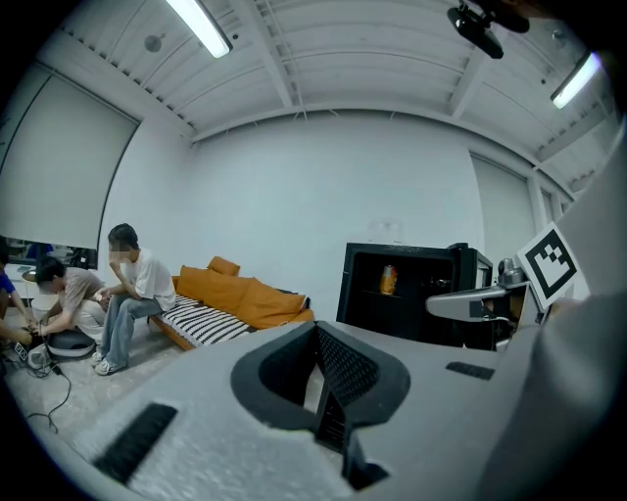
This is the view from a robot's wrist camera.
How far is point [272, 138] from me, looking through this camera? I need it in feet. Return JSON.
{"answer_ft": 5.0}

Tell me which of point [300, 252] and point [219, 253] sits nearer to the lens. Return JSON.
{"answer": "point [300, 252]"}

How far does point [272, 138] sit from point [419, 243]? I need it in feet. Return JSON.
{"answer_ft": 6.4}

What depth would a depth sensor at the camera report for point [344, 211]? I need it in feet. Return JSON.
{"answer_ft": 4.0}

